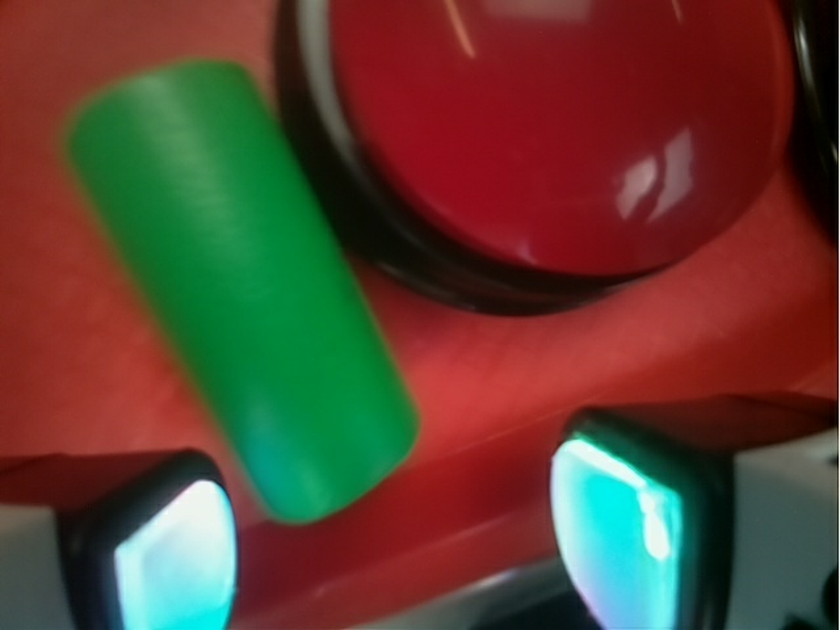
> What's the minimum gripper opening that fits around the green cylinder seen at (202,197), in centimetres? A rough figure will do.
Approx. 3 centimetres.
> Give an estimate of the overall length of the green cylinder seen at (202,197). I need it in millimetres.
Approx. 59 millimetres.
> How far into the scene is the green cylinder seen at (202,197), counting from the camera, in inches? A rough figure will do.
Approx. 2 inches.
